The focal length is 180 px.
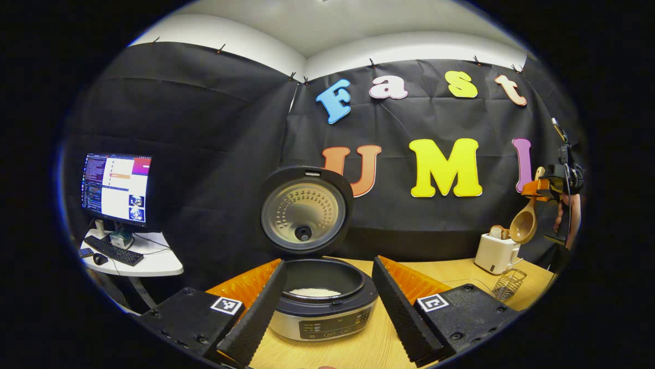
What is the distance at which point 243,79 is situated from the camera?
2.512 feet

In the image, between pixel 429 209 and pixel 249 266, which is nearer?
pixel 429 209

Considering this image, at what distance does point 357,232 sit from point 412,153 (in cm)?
45.9

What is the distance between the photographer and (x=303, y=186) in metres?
0.340

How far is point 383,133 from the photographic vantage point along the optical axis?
0.762m

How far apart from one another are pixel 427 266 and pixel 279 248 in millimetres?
597

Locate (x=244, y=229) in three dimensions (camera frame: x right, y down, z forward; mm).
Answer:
(-440, 270, 826)

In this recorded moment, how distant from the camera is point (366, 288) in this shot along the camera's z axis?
9.71 inches

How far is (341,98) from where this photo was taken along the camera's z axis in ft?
2.981

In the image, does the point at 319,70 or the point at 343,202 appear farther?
the point at 319,70

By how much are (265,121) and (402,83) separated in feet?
2.676

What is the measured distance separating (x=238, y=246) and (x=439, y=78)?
145.5cm

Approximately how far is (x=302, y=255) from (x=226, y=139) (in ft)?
2.570

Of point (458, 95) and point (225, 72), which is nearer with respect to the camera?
point (458, 95)

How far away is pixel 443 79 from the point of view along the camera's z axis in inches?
23.13

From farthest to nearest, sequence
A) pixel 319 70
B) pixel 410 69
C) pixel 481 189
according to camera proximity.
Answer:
1. pixel 319 70
2. pixel 410 69
3. pixel 481 189

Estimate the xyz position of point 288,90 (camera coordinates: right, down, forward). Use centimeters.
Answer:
(-27.7, -74.9, 103.8)

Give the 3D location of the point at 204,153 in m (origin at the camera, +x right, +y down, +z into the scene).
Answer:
(-0.622, -0.179, 0.715)

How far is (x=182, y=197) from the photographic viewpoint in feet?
2.141

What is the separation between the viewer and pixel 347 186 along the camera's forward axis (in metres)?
0.360

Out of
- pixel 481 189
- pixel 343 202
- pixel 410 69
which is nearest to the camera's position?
pixel 343 202

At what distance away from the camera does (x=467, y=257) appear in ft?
1.737

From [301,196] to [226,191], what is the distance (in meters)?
0.650
